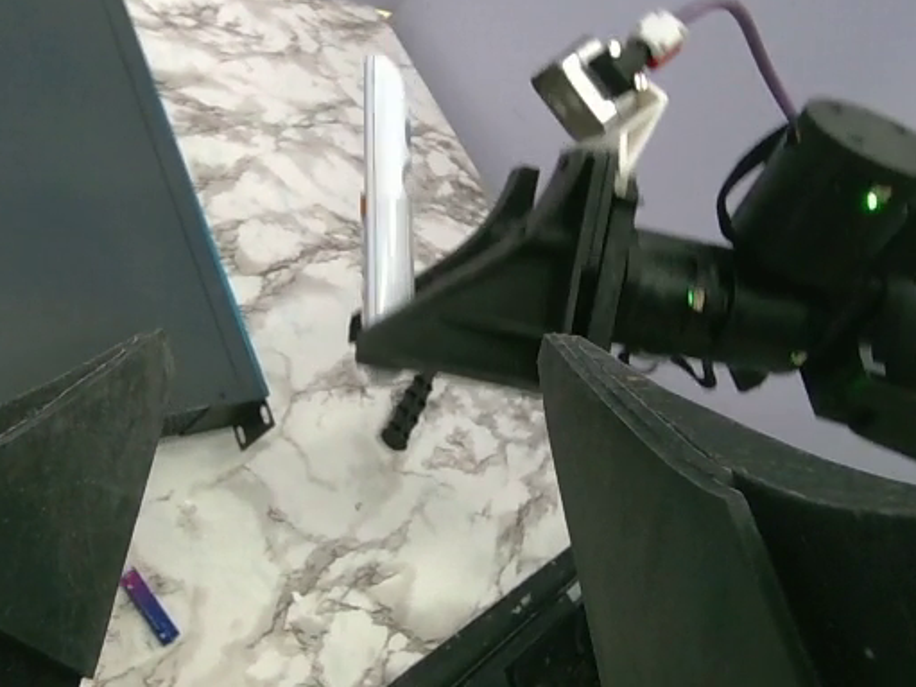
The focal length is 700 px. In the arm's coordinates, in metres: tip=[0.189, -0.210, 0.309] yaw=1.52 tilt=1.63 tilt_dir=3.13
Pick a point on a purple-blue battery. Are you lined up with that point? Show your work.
Purple-blue battery: pixel (160, 632)
Spot straight below the gripper: (6, 641)
Error right in the picture ≈ 0.080 m
Error up in the picture ≈ 0.025 m
Picture right, in the arm's axes = (cos(yaw), sin(yaw)) = (cos(1.52), sin(1.52)) = (0.051, 0.999)
Picture up, in the arm's axes = (-sin(yaw), cos(yaw)) = (-0.999, 0.051)
Move = error right × picture right + error up × picture up = 0.080 × (0.051, 0.999) + 0.025 × (-0.999, 0.051) = (-0.021, 0.081) m
Goal = tip + move = (0.189, -0.210) + (-0.021, 0.081) = (0.168, -0.129) m
Distance to move = √((-0.021)² + 0.081²) = 0.084 m
Lined up (within 0.02 m)? 0.084 ≥ 0.02, so no
